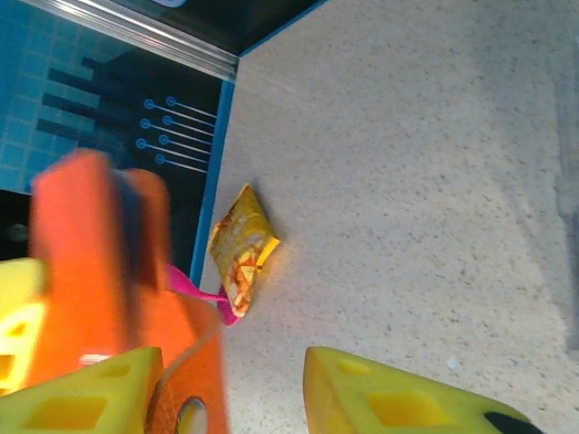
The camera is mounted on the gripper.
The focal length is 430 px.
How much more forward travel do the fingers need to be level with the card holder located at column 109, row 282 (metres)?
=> approx. 0.011 metres
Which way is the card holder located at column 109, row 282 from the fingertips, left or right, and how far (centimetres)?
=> left by 2.8 centimetres
